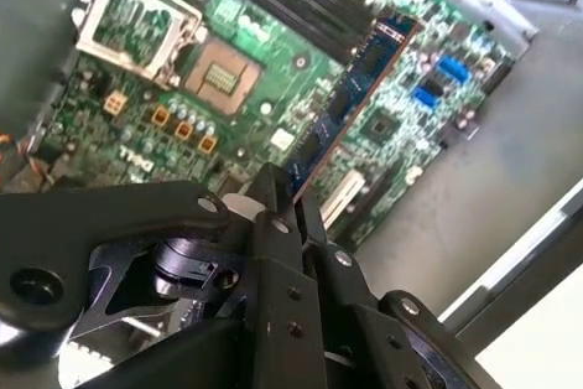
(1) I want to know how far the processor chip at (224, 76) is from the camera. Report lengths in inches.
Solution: roughly 12.8 inches
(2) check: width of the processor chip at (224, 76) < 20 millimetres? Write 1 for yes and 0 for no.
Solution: 0
